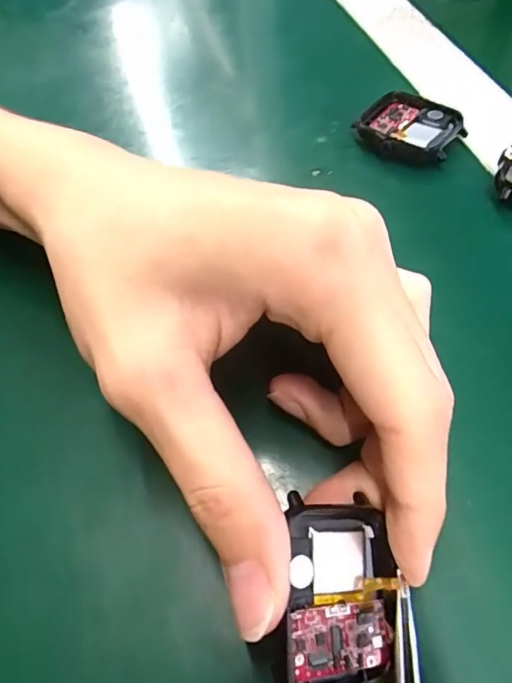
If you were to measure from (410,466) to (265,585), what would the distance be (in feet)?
0.14

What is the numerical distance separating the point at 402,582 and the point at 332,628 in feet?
0.07

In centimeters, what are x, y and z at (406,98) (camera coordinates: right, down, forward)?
(7.6, -12.2, 23.9)

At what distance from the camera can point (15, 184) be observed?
0.471ft

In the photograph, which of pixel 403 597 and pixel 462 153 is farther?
pixel 462 153

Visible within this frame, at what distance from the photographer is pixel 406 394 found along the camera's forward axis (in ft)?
0.35

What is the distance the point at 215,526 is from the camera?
110mm

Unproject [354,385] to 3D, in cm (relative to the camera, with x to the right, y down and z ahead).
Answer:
(2.3, 1.0, 10.9)

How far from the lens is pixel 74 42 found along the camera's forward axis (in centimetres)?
32.1

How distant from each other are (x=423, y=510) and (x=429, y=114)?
19.6cm

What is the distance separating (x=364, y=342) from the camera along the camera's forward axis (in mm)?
105

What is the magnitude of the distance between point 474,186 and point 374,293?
140 millimetres

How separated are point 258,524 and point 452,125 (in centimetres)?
21.1

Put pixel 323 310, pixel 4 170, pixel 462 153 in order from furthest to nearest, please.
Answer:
pixel 462 153 > pixel 4 170 > pixel 323 310

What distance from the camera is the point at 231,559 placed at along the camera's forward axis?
11.0 cm

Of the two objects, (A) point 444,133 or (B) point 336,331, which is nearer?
(B) point 336,331

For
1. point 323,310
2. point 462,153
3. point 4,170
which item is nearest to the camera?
point 323,310

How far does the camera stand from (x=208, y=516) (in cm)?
11.0

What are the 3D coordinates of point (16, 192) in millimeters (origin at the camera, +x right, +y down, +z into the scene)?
(-72, -45, 144)

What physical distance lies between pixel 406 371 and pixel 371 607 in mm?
65

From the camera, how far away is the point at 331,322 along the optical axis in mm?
105

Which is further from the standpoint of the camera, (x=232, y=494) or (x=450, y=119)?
(x=450, y=119)

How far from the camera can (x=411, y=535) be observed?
0.12 m
